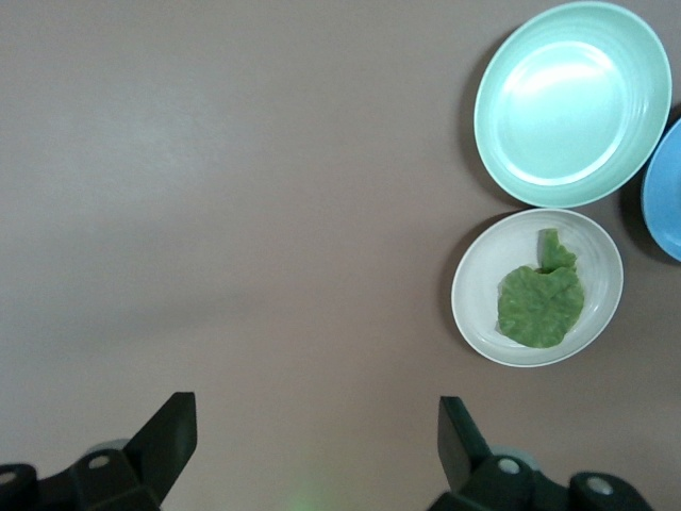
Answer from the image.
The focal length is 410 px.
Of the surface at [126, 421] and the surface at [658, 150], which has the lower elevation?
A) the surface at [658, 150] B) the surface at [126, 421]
B)
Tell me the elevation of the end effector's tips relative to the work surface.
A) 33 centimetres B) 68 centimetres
A)
